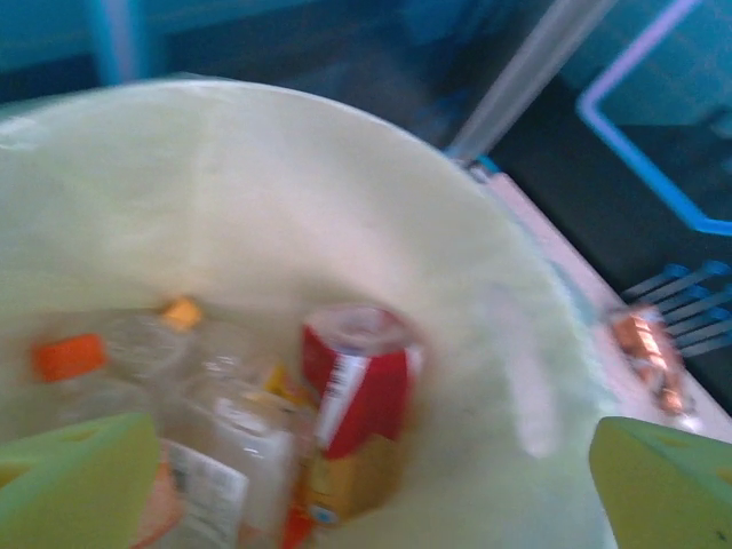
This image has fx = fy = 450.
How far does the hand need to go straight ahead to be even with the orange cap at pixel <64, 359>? 109 millimetres.
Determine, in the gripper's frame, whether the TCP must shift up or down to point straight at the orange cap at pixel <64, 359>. Go down.
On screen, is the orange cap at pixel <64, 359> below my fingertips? No.
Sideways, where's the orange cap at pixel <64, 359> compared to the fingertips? My estimate is 156 millimetres to the left.
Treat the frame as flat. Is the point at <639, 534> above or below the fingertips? The point at <639, 534> appears below the fingertips in the frame.
